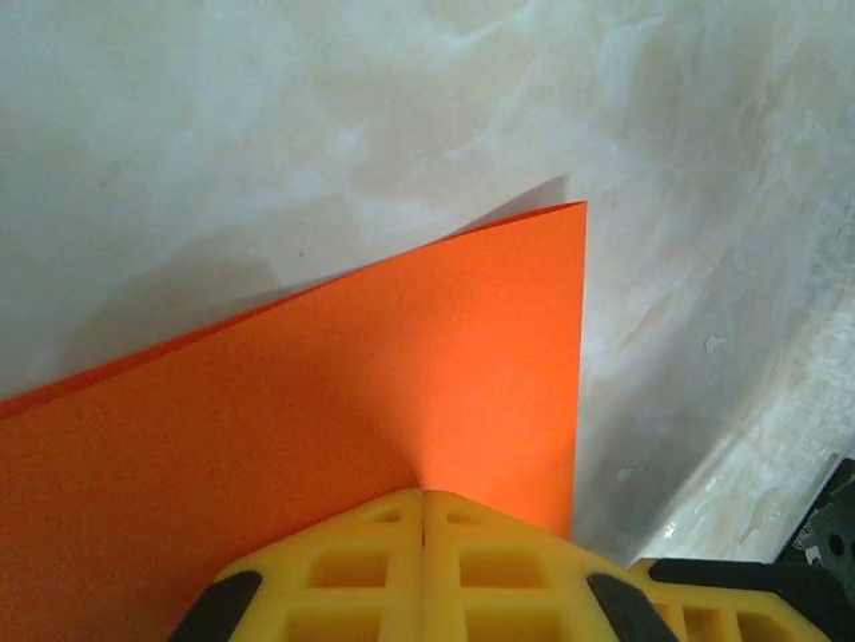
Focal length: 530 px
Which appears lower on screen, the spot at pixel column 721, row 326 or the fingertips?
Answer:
The fingertips
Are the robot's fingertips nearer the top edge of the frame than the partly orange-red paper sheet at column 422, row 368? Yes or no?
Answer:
No
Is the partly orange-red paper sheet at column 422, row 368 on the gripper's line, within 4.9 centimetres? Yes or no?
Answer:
Yes
